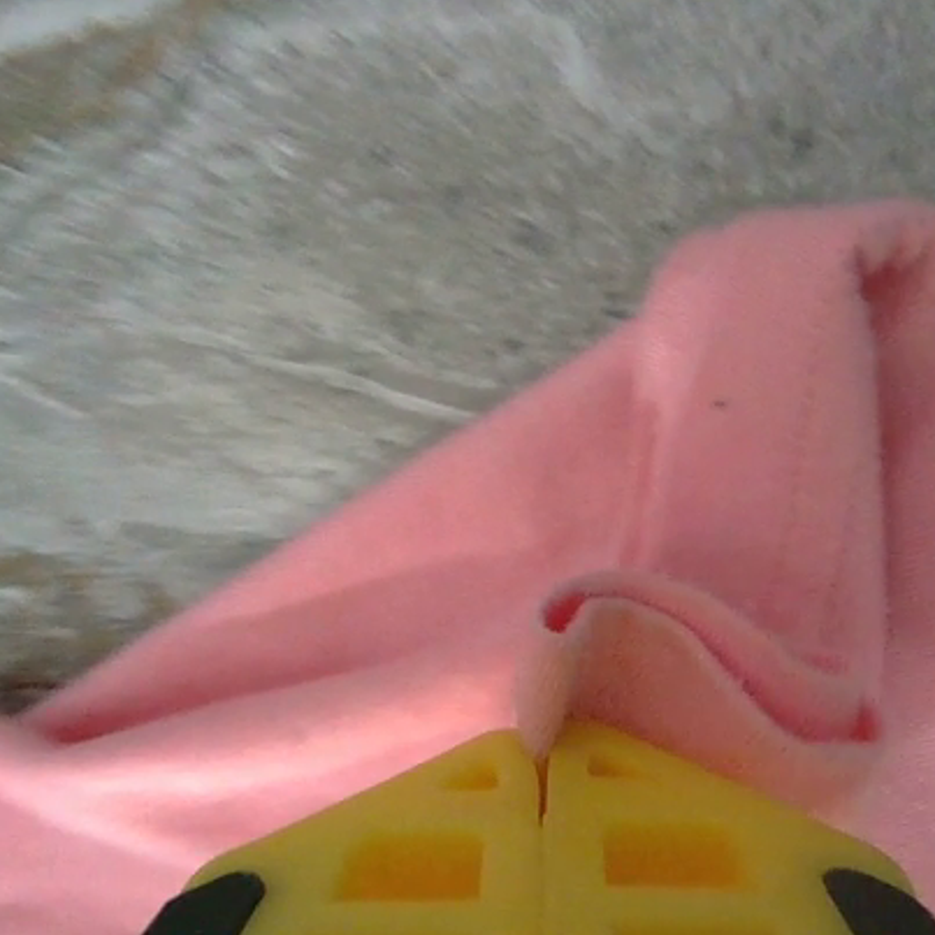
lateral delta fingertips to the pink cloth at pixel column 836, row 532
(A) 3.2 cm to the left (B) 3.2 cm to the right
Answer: B
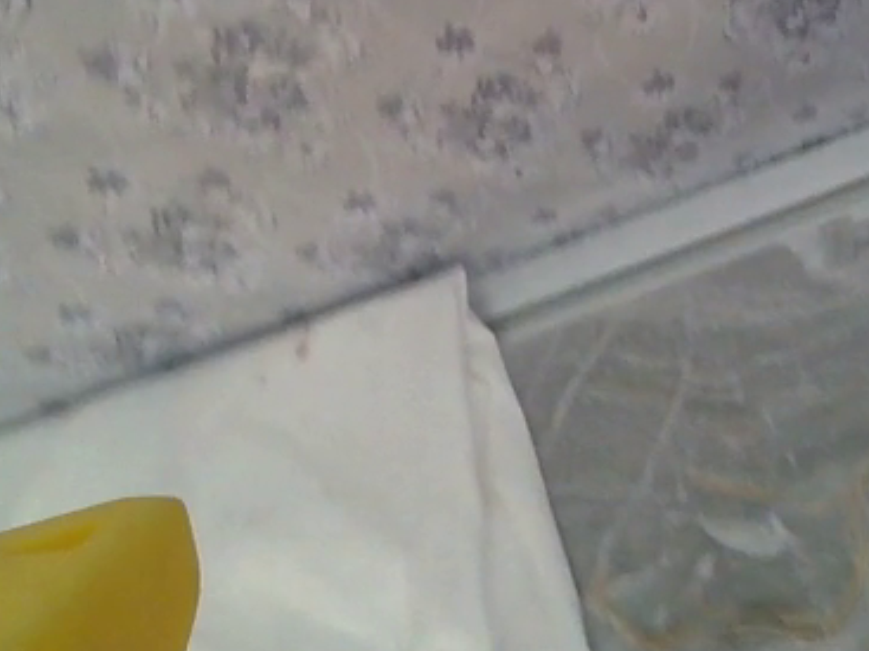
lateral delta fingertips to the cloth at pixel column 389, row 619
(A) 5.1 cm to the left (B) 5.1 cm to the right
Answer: A
